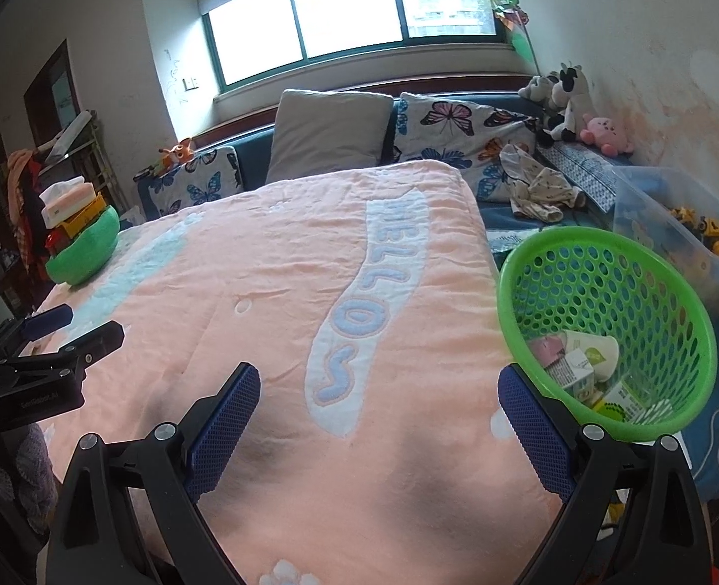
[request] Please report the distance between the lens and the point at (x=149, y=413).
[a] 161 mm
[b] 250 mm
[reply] b
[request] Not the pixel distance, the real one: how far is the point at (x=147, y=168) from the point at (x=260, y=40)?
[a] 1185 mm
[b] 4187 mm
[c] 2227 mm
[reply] a
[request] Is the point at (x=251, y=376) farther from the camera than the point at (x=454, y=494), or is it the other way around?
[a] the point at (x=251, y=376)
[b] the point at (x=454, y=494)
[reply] b
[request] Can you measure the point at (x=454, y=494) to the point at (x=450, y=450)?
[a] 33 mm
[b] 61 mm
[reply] a
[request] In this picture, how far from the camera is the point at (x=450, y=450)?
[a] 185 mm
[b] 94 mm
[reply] a
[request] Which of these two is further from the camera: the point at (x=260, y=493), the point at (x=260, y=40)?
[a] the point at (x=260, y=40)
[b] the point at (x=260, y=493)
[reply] a
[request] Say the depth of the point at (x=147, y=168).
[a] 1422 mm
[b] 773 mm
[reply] a
